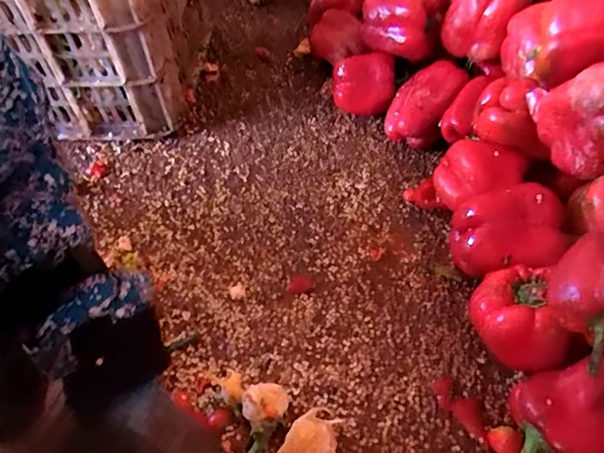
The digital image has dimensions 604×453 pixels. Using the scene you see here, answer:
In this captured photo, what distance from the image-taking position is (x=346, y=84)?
0.708m

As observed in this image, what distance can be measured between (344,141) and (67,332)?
466 mm

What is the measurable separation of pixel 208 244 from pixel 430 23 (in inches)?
18.12

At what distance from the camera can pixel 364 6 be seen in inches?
28.47

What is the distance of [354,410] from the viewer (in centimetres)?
44.4

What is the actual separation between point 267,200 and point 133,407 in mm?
344

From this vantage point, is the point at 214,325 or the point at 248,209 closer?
the point at 214,325

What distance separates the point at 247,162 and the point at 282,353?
0.291 metres

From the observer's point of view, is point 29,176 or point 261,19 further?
point 261,19

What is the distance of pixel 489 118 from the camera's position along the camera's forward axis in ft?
1.763

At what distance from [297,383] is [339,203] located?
0.239 m

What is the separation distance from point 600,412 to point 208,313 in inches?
14.46

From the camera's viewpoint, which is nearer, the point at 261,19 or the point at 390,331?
the point at 390,331

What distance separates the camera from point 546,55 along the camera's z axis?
495mm

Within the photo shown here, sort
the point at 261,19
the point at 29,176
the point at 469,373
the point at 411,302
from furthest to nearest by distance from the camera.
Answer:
1. the point at 261,19
2. the point at 411,302
3. the point at 469,373
4. the point at 29,176

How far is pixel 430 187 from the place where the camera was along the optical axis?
61.9 cm

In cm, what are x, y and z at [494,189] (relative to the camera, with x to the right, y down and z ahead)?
(21.4, -4.1, 53.2)

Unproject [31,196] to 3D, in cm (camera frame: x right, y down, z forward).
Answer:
(-18.9, -2.1, 33.3)

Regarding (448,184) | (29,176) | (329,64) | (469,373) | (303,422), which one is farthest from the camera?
(329,64)

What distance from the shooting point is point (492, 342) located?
17.72 inches

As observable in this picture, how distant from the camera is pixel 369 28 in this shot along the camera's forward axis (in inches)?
28.37

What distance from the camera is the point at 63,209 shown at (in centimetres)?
35.5

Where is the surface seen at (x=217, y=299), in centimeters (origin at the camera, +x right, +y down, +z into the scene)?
(-9.3, 8.1, 52.7)
